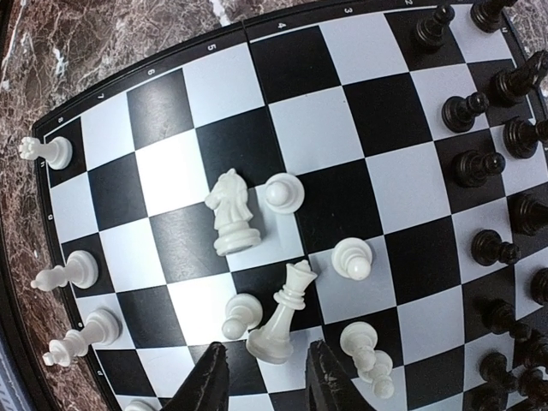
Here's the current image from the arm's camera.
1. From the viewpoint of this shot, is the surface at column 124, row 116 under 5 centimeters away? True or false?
False
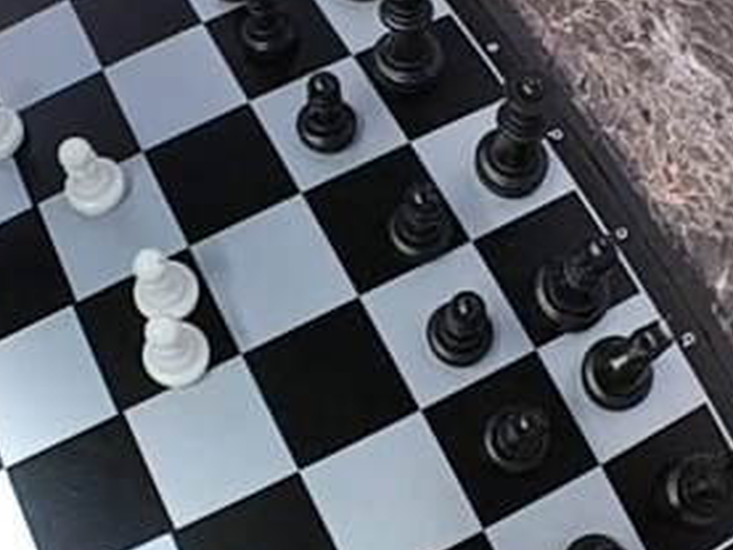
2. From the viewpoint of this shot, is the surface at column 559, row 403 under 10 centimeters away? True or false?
False
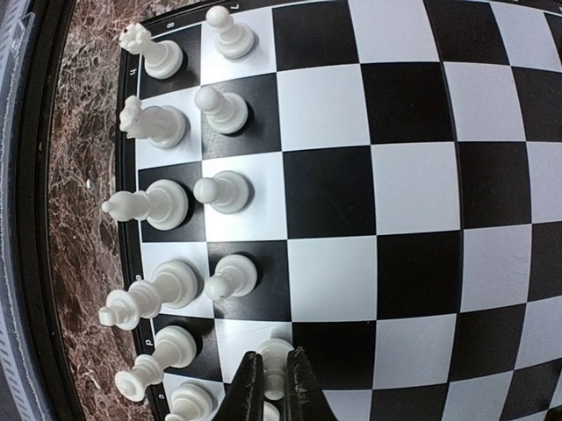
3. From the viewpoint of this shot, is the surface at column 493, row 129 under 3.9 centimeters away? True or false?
False
